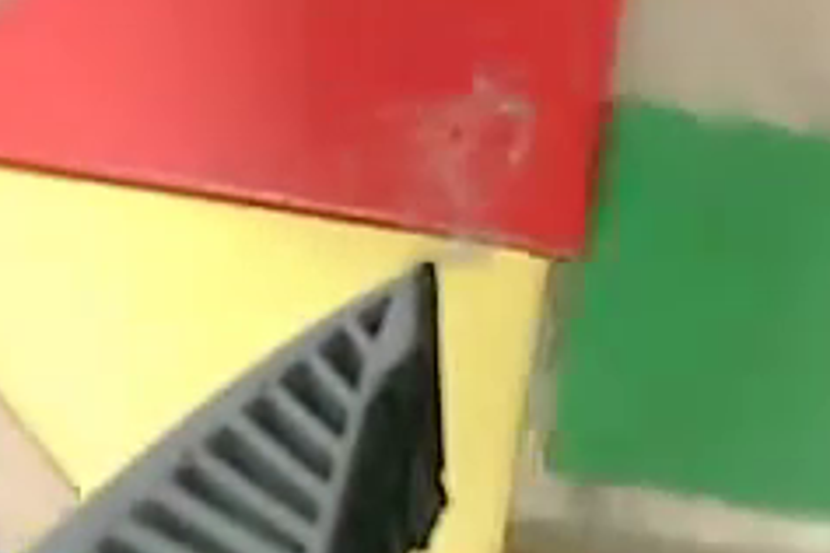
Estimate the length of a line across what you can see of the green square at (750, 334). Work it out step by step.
Physical size ~ 3.7 cm
Endpoints: (719, 497), (789, 133)
Apparent size = sqrt((789 - 719)**2 + (497 - 133)**2) = 371 px
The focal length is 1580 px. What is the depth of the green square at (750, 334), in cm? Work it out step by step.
Depth = focal length * physical size / apparent size = 1580 * 3.7 / 371 = 15.8 cm
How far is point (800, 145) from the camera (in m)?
0.157
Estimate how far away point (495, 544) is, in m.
0.162
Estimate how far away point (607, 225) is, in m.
0.157
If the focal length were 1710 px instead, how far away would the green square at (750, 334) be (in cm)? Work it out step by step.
Depth = focal length * physical size / apparent size = 1710 * 3.7 / 371 = 17.1 cm
